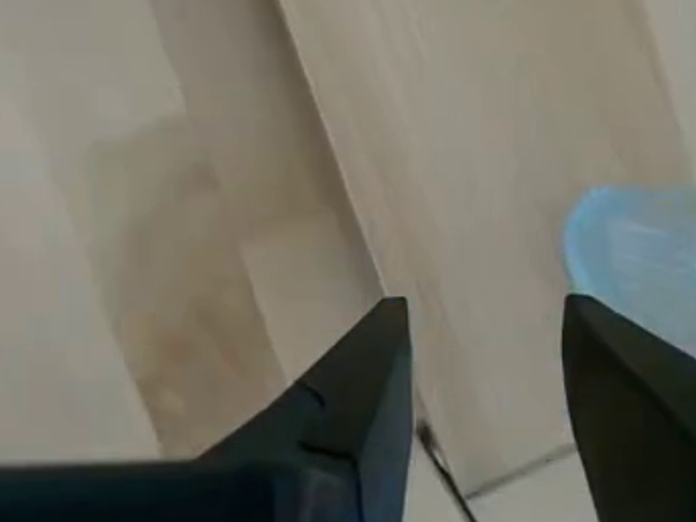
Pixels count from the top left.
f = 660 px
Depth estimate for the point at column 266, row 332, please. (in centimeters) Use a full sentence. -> Measured from the camera, the point at column 266, row 332 is 24.0cm away.
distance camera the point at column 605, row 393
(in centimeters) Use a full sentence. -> The point at column 605, row 393 appears at a camera distance of 8.4cm.
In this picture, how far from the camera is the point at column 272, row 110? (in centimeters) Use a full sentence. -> Measured from the camera, the point at column 272, row 110 is 23.1cm away.
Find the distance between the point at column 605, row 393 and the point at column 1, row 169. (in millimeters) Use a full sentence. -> The distance from the point at column 605, row 393 to the point at column 1, row 169 is 205mm.
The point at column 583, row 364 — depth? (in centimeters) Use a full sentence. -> Along the camera's viewing axis, the point at column 583, row 364 is 9.3cm out.
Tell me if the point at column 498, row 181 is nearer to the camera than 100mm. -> no
